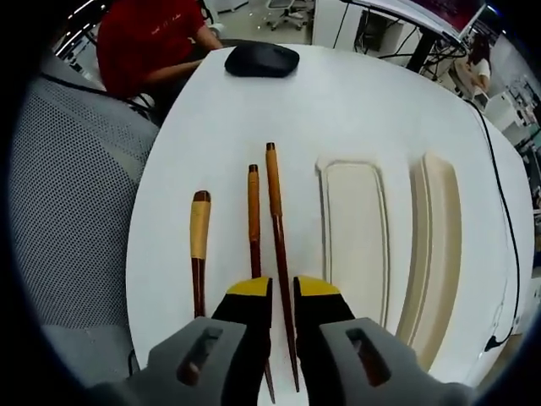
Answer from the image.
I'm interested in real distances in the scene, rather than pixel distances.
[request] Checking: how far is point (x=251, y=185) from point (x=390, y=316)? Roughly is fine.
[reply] 16 cm
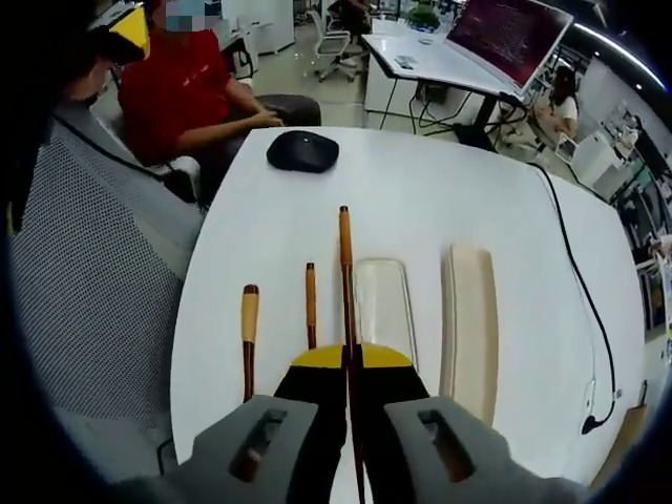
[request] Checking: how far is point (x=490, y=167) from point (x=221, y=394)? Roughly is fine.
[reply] 47 cm
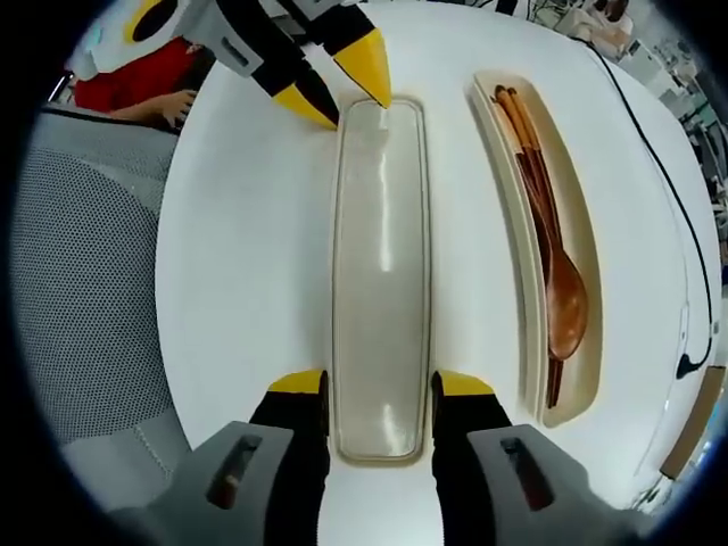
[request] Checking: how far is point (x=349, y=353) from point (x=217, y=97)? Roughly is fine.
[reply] 27 cm
